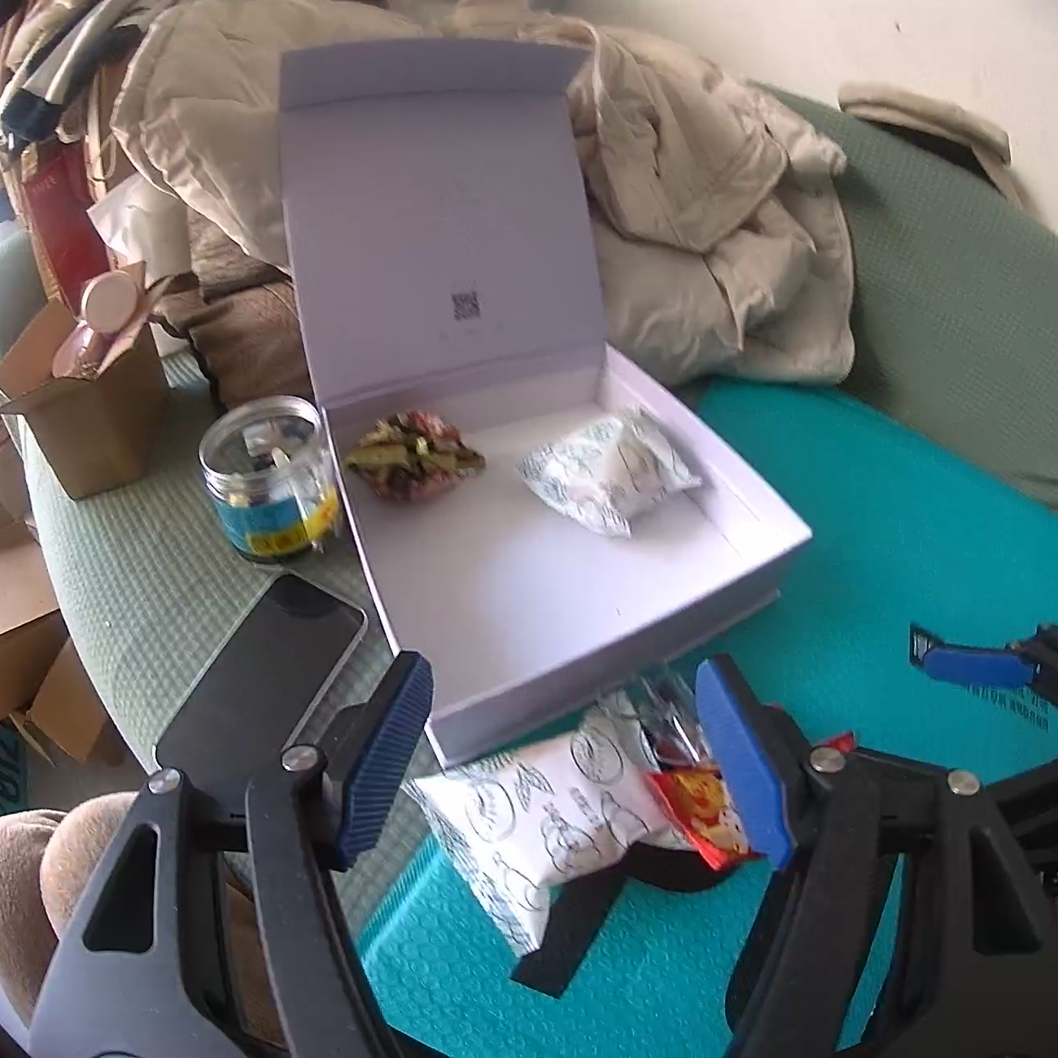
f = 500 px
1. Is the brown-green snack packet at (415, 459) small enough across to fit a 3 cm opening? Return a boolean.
false
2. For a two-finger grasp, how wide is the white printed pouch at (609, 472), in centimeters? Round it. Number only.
9
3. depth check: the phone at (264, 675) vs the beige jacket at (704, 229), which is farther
beige jacket
